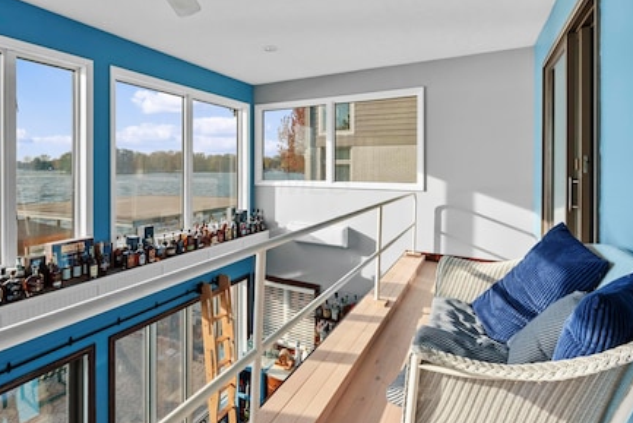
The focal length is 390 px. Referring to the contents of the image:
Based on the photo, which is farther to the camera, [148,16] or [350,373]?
[148,16]

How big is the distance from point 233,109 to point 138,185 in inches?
78.7

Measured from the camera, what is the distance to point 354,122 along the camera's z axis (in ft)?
16.4

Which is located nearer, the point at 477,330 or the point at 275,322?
the point at 477,330

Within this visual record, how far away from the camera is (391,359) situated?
2232 mm

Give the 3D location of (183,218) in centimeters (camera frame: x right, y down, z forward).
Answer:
(-160, 8, 454)

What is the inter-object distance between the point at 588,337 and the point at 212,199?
14.8ft

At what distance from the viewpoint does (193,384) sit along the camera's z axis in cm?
446

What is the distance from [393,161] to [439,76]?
3.46 feet

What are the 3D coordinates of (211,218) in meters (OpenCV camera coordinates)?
(-1.39, 0.09, 5.02)

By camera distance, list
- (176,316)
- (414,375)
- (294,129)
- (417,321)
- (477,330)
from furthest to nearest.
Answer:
(294,129), (176,316), (417,321), (477,330), (414,375)

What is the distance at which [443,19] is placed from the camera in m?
3.30

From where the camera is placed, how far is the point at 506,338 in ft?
5.55

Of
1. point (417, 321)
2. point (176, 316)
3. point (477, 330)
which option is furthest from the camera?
point (176, 316)

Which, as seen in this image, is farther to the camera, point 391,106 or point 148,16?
point 391,106

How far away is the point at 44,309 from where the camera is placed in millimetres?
2630

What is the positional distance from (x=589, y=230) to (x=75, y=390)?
370 cm

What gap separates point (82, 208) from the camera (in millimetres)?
3173

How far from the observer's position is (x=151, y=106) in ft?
13.0

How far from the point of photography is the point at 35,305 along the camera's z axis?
2.57 metres

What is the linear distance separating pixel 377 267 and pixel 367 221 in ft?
7.52

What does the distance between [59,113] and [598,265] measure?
3.58 m

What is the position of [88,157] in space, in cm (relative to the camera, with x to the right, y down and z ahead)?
(-199, -47, 315)
